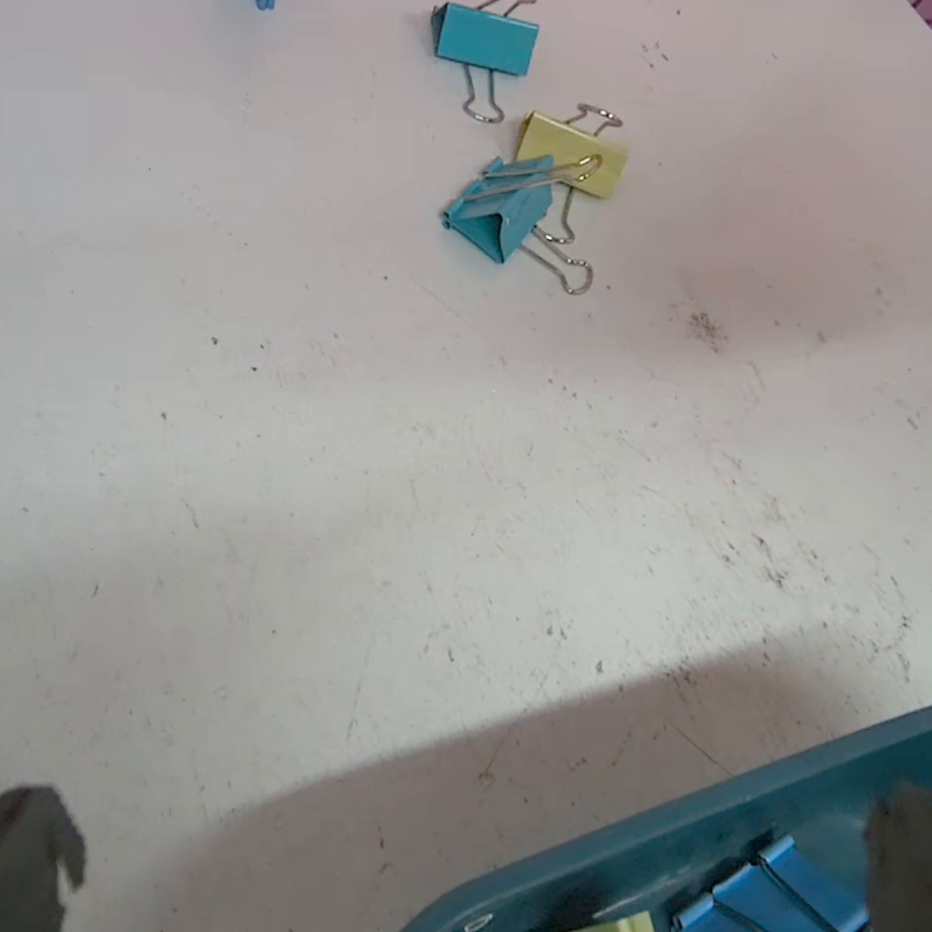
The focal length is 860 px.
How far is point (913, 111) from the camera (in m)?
0.592
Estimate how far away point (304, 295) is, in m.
0.337
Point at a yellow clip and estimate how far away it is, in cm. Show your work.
Location: (552, 137)
Edges: (528, 120), (624, 165)
Apparent span = sqrt((624 - 528)**2 + (165 - 120)**2) = 106 px
Real span ~ 5.1 cm
Depth = focal length * real span / apparent span = 860 * 5.1 / 106 = 41.4 cm
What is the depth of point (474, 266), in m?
0.375
